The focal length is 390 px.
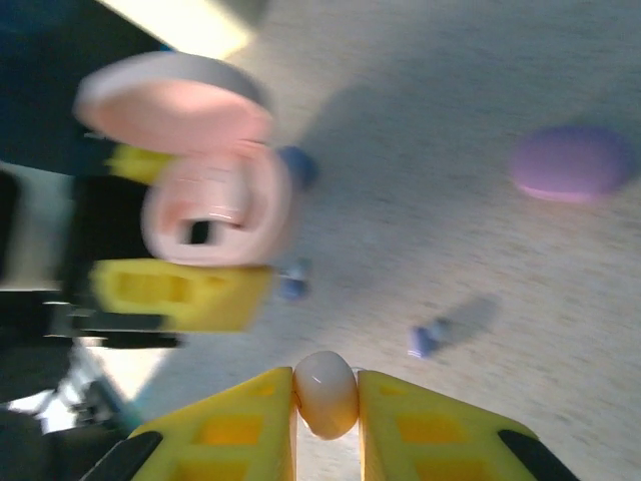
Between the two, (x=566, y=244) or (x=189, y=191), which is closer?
(x=189, y=191)

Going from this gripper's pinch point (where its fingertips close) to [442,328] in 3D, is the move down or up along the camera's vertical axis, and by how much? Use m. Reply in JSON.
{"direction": "down", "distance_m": 0.021}

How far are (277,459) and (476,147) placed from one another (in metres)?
0.27

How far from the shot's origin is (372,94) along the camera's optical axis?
1.131 feet

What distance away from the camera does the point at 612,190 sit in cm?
21.8

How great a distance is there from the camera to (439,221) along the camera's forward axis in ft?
0.93

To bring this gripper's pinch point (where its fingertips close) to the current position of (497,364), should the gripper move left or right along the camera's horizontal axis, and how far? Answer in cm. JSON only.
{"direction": "right", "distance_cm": 10.6}

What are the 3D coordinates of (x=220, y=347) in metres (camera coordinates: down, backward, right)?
(0.101, -0.386, -0.100)

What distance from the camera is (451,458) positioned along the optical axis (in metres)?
0.06

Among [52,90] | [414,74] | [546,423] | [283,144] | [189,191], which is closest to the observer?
[189,191]

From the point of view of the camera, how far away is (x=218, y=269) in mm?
129

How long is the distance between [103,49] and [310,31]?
372 mm

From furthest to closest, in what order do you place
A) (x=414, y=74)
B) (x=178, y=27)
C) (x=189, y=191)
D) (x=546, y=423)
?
(x=178, y=27) > (x=414, y=74) > (x=546, y=423) > (x=189, y=191)

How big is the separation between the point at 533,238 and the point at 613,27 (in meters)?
0.14

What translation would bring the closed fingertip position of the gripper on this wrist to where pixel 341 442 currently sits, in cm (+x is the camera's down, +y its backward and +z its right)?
(11.1, -19.4, 1.3)

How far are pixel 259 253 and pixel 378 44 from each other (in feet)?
1.00

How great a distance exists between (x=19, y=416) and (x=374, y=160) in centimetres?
40.7

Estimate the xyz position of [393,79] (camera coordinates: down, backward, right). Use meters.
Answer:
(-0.141, -0.335, 0.061)

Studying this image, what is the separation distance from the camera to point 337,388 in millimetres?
83

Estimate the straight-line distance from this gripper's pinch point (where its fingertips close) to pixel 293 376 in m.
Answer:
0.01

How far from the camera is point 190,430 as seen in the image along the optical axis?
64mm

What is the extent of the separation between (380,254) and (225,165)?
0.652ft

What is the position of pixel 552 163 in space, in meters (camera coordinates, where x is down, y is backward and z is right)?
(-0.046, -0.221, 0.131)

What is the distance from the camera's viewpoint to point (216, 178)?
124 mm

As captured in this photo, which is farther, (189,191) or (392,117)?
(392,117)

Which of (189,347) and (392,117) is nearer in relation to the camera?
(392,117)

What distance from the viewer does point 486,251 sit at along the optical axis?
25.8cm
